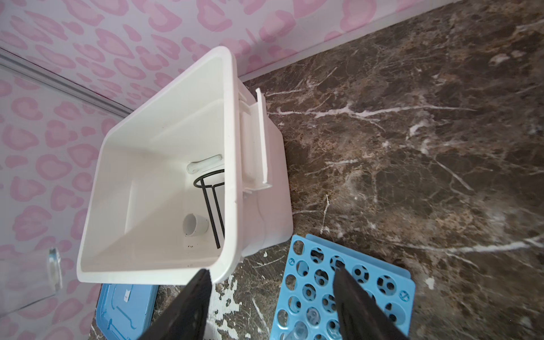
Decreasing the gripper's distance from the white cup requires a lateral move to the left.
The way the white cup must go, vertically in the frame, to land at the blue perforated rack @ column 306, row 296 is down.
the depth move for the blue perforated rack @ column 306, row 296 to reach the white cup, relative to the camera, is farther
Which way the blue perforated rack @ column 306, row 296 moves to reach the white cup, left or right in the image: left.
